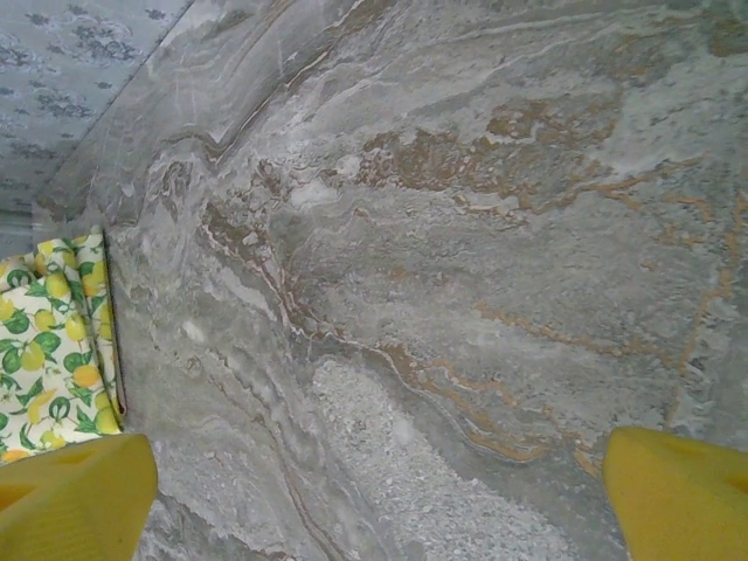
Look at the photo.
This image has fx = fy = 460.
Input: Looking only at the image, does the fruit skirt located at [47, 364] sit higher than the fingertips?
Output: Yes
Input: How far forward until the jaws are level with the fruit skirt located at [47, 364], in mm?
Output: 275 mm
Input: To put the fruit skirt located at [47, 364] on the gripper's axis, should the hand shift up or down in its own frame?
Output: Down
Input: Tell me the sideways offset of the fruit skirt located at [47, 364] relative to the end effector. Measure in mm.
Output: Left 302 mm
